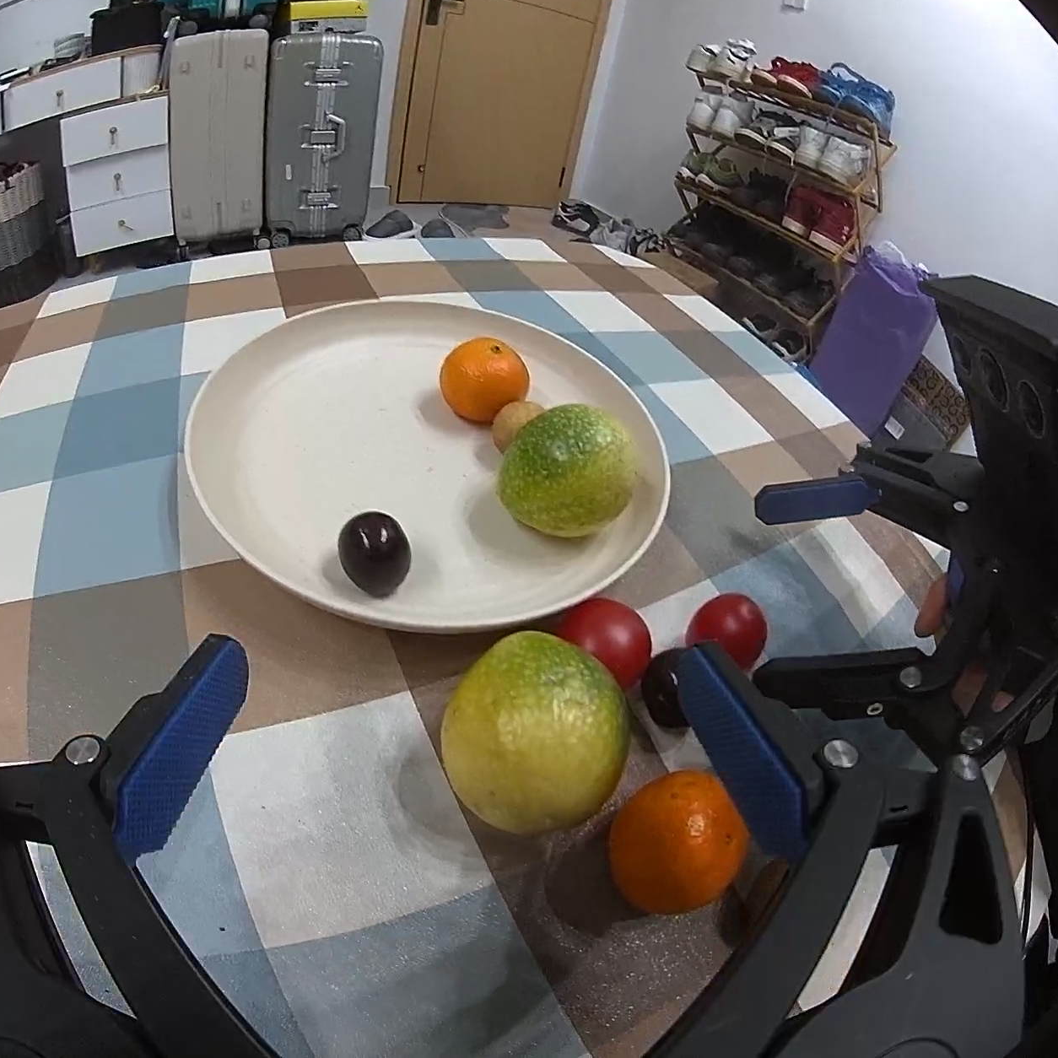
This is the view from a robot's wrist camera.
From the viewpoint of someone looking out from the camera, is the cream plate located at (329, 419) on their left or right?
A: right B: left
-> B
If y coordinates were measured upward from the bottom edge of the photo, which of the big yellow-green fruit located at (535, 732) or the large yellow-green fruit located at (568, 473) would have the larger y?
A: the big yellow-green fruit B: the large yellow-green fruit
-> B
